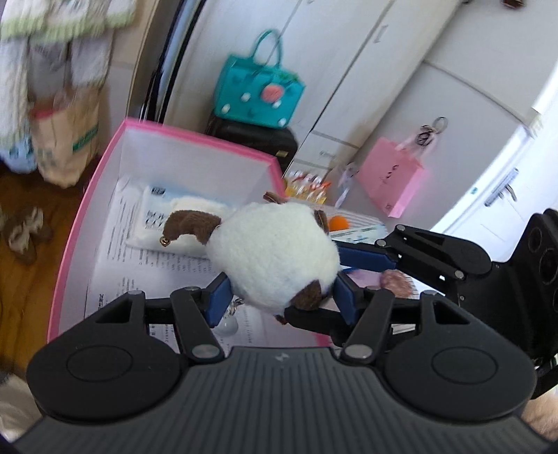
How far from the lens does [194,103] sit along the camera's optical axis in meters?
0.96

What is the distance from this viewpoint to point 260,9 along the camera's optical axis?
73.0 centimetres

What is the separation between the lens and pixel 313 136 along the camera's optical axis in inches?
49.10

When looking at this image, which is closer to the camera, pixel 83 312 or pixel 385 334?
pixel 385 334

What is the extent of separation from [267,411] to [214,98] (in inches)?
38.81

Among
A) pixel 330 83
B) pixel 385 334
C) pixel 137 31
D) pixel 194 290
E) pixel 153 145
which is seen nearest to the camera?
pixel 385 334

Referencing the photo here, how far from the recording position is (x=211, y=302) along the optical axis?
0.345ft

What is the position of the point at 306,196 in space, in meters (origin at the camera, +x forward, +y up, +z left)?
(1.357, 0.101, -0.131)

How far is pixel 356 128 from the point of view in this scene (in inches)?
49.95

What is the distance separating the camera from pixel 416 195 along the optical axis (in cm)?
100.9

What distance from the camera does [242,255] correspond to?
14.4 centimetres

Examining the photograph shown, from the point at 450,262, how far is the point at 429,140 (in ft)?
3.30

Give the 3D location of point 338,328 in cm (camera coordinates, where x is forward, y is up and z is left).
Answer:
(13.5, -6.4, -3.3)

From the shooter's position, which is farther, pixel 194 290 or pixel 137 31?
pixel 137 31

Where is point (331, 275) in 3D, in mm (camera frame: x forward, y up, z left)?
(144, -34, -29)

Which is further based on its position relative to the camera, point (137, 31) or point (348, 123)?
point (348, 123)

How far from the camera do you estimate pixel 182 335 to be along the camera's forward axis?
2.56 inches

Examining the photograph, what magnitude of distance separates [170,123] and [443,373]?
1.15 m

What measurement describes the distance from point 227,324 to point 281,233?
171 millimetres

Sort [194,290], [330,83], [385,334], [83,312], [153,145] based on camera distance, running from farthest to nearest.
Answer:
[330,83] → [153,145] → [83,312] → [194,290] → [385,334]

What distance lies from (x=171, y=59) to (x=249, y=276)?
1193mm

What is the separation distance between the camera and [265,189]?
1.110ft

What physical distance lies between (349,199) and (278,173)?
3.655 feet
